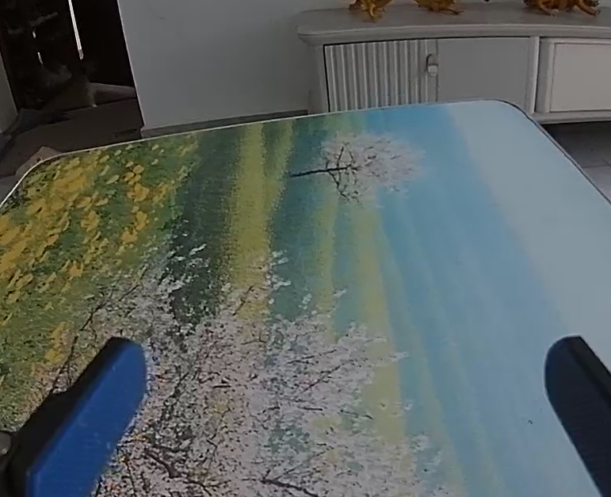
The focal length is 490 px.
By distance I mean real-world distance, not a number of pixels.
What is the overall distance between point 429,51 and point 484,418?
43.57 inches

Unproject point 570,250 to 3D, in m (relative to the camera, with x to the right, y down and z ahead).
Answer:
(0.181, 0.005, 0.299)

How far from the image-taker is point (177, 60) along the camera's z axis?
1451 millimetres

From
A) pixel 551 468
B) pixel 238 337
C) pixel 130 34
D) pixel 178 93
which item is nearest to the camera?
pixel 551 468

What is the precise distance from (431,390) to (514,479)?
65mm

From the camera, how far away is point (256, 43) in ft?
4.588

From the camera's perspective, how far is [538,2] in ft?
3.802

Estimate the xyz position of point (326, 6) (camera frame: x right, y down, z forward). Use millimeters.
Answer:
(52, -711, 1313)

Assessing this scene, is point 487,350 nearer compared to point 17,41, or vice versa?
point 487,350

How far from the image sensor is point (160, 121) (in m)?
1.595

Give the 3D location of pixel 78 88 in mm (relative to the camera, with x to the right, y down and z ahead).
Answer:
(-1146, -760, 2138)

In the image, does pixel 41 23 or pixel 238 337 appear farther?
pixel 41 23

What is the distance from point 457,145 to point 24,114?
2.360 meters

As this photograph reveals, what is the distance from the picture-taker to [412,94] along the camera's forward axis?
47.44 inches

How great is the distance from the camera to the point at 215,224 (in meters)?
0.380

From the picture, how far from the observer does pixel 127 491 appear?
20.5 centimetres

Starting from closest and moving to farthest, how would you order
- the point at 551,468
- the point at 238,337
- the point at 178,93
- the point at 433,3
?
the point at 551,468
the point at 238,337
the point at 433,3
the point at 178,93

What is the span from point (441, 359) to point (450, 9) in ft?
4.045

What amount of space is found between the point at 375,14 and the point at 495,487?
121.7 centimetres

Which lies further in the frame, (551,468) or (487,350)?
(487,350)

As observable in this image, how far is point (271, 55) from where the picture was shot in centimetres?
142.2

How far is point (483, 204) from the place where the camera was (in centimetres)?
35.6

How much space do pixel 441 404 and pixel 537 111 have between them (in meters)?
1.250
